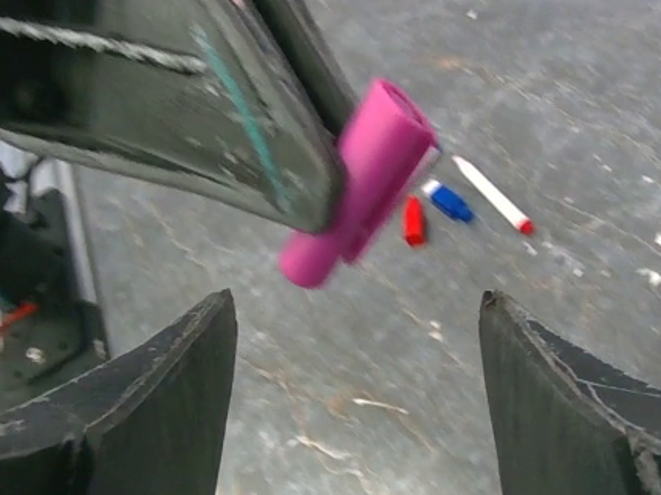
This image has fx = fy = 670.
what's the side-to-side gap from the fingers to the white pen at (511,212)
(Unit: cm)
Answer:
9.4 centimetres right
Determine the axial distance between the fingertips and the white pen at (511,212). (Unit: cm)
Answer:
19.5 centimetres
